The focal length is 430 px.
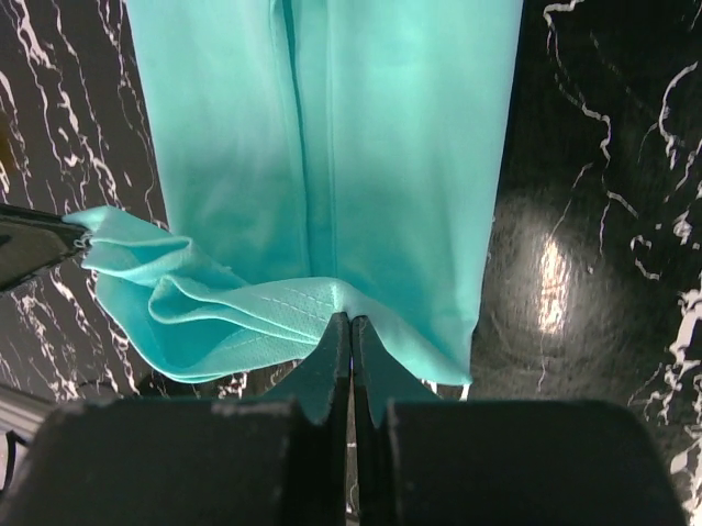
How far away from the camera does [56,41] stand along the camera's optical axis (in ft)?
1.003

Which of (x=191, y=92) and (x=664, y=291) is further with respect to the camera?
(x=191, y=92)

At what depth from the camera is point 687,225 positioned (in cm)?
18.8

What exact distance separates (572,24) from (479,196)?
3.20 inches

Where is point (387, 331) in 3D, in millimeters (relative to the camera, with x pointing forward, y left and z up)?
(180, -15, -28)

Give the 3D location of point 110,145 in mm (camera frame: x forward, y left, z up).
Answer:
(323, 180, 88)

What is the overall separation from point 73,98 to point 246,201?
16.9 centimetres

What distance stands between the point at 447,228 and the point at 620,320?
0.099 meters

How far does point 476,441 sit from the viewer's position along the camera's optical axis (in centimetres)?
3.2

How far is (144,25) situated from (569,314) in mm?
300

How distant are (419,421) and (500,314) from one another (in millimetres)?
224

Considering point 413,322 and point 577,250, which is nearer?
point 577,250

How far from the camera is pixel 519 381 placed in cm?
25.3

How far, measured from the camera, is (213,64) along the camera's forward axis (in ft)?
0.830

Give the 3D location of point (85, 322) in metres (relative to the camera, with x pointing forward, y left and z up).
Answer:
(0.437, 0.271, -0.061)

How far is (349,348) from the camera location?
0.371ft

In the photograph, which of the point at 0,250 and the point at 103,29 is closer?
the point at 0,250

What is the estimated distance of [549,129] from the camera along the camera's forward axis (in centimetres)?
19.7

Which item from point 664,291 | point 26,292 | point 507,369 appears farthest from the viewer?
point 26,292

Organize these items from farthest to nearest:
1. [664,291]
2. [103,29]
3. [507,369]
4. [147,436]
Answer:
[103,29], [507,369], [664,291], [147,436]

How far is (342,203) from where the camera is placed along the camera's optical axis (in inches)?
9.71

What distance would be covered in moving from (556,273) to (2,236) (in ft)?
0.914

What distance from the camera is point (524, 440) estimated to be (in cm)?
3.2
